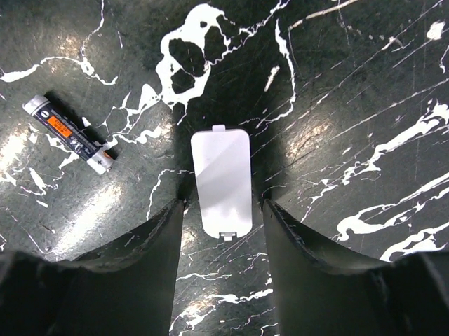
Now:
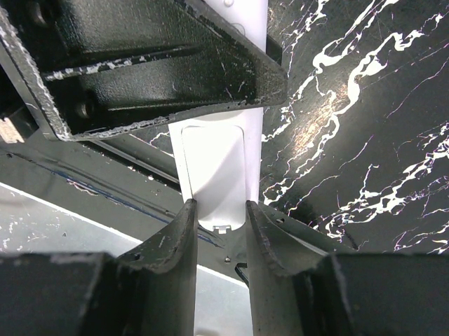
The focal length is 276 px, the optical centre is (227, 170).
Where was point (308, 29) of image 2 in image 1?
[345, 182]
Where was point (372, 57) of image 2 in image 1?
[427, 234]
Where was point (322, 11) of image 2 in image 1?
[376, 163]
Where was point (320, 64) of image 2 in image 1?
[349, 229]
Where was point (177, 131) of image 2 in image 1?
out of view
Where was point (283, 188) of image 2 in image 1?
out of view
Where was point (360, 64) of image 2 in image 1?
[407, 240]
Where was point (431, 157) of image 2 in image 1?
out of view
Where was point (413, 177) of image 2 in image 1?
out of view
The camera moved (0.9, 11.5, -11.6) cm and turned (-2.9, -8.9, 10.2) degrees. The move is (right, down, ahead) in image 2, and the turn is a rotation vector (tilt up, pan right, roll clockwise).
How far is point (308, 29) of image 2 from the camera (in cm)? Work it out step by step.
Same point in image 1: (345, 182)
Lens distortion: small
Without the rotation = (345, 182) rotated by (2.9, 8.9, -10.2) degrees = (399, 142)
Shift in y = 142 − 29 = 113 px
Pixels from centre = 142 − 170 = -28 px
Depth = (focal length × move down − pixels from centre × move ahead) / shift = (276 × 11.5 − (-28) × (-11.6)) / 113 = (3174 − 324.8) / 113 = 2849.2 / 113 = 25.2 cm
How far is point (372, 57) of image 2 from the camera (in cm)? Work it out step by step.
Same point in image 1: (427, 234)
Lens distortion: small
Without the rotation = (427, 234) rotated by (2.9, 8.9, -10.2) degrees = (508, 182)
Shift in x = 508 − 372 = 136 px
Pixels from centre = 508 − 227 = 281 px
Depth = (focal length × move right − pixels from centre × move ahead) / shift = (276 × 0.9 − 281 × (-11.6)) / 136 = (248.4 − (-3259.6)) / 136 = 3508 / 136 = 25.8 cm
